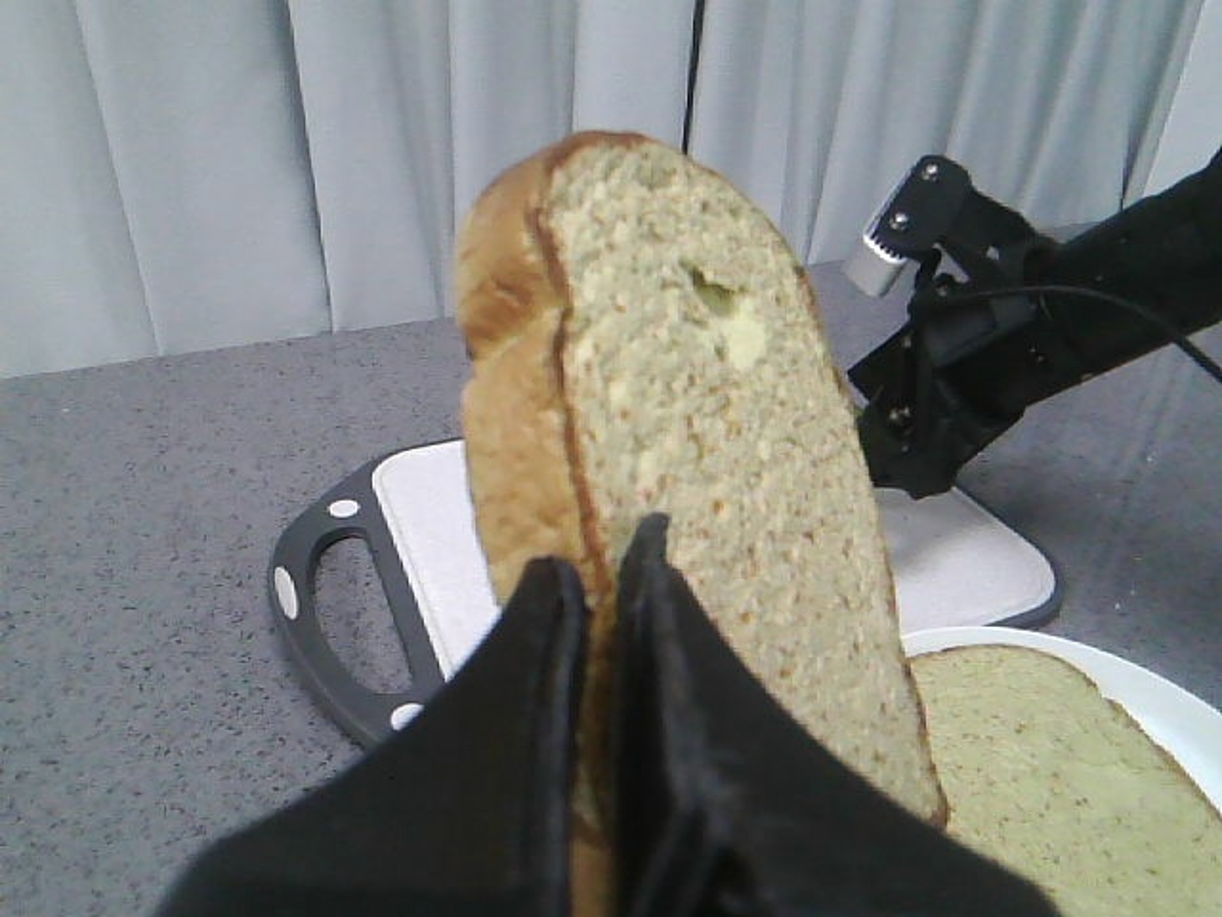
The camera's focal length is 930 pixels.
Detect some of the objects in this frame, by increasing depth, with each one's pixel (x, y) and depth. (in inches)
white plate: [1188, 728], 14.5 in
white cutting board: [953, 562], 18.5 in

